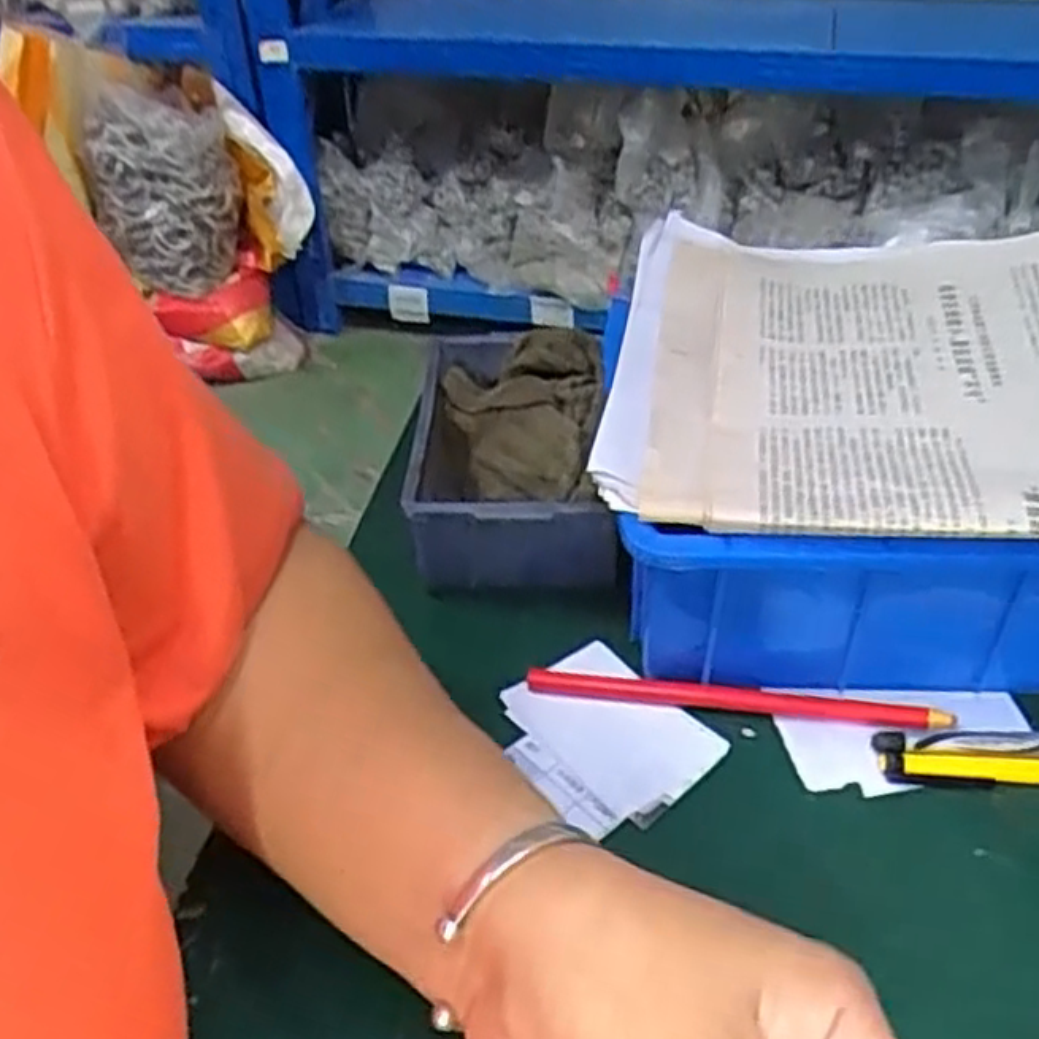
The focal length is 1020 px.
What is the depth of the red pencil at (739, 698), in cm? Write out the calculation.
Edges: (526, 679), (953, 723)
Physical size parallel to the image plane ≈ 17.5 cm
Size in the image = √((953 − 526)² + (723 − 679)²) = 429 px
Depth = focal length × physical size ÷ size in the image = 1020 × 17.5 ÷ 429 = 41.6 cm
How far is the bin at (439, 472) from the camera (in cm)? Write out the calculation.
Edges: (509, 334), (509, 595)
Physical size parallel to the image plane ≈ 12.8 cm
Size in the image = 595 − 334 = 261 px
Depth = focal length × physical size ÷ size in the image = 1020 × 12.8 ÷ 261 = 50.0 cm
